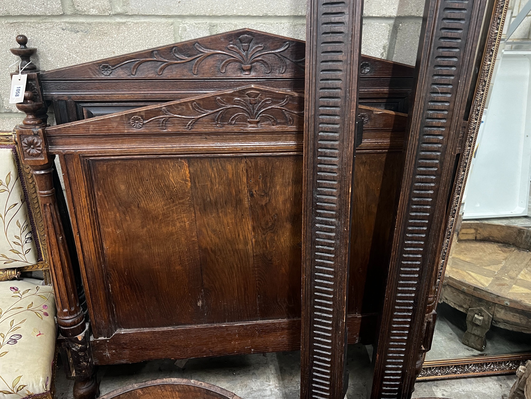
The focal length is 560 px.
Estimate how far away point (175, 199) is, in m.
1.79
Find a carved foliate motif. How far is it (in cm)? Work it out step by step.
Position in the image: (228, 55)
Edges: (99, 66), (303, 58)
Apparent size = √((303 − 99)² + (66 − 58)²) = 204 px
Actual size ≈ 66.4 cm
Distance from the camera = focal length × actual size / apparent size = 560 × 66.4 / 204 = 182.3 cm
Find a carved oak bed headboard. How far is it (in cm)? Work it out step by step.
Position in the image: (233, 181)
Edges: (74, 229), (401, 143)
Apparent size = √((401 − 74)² + (229 − 143)²) = 338 px
Actual size ≈ 110.0 cm
Distance from the camera = focal length × actual size / apparent size = 560 × 110.0 / 338 = 182.2 cm
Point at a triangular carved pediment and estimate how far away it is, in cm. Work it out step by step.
Position in the image: (200, 58)
Edges: (41, 75), (302, 50)
Apparent size = √((302 − 41)² + (75 − 50)²) = 262 px
Actual size ≈ 85.1 cm
Distance from the camera = focal length × actual size / apparent size = 560 × 85.1 / 262 = 181.9 cm
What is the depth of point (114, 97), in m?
1.86
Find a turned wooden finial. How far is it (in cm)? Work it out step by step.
Position in the image: (24, 54)
Edges: (18, 34), (29, 71)
Apparent size = √((29 − 18)² + (71 − 34)²) = 39 px
Actual size ≈ 12.2 cm
Distance from the camera = focal length × actual size / apparent size = 560 × 12.2 / 39 = 175.2 cm
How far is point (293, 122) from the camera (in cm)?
172.6
